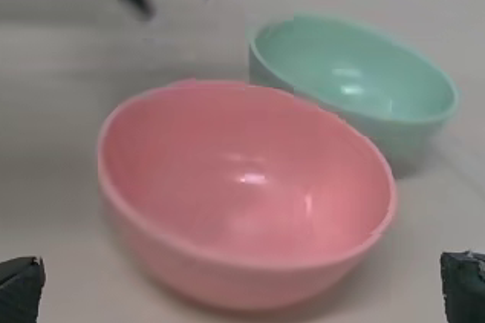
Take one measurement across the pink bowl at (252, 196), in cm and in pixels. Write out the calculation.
Actual size ≈ 13.3 cm
Opposite edges: (103, 196), (397, 196)
Size in the image = 397 - 103 = 294 px
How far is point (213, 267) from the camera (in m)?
0.227
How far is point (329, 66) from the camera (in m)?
0.427
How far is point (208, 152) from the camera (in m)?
0.322
